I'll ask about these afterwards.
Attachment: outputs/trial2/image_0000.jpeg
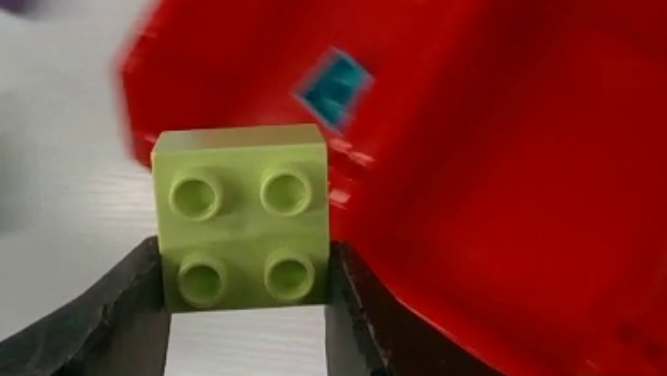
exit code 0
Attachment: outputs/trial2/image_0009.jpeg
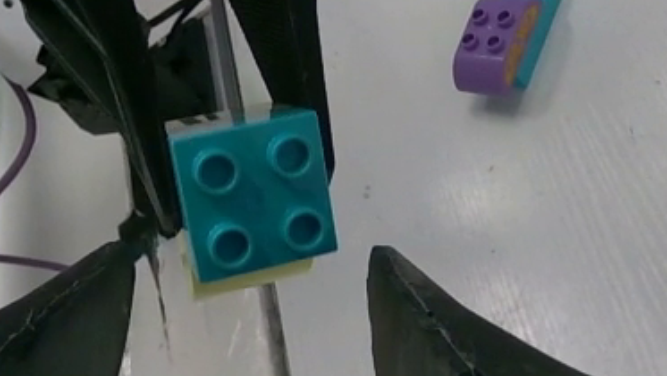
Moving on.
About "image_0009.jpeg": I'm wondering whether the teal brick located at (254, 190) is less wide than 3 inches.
yes
